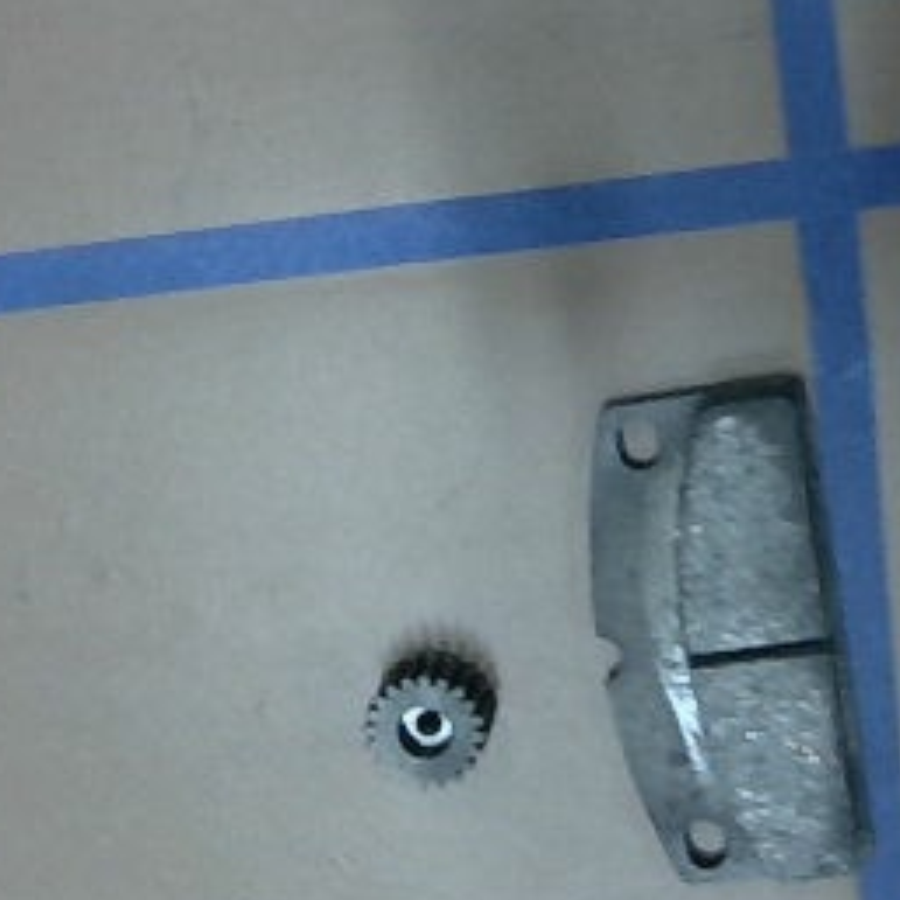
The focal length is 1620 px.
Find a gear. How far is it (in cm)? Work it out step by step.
Location: (432, 712)
Endpoints: (403, 771), (463, 652)
Size in pixels = √((463 - 403)² + (771 - 652)²) = 133 px
Real size ≈ 2.4 cm
Depth = focal length × real size / size in pixels = 1620 × 2.4 / 133 = 29.2 cm
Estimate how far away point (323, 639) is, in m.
0.288
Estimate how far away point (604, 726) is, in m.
0.289
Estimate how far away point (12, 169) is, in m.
0.272
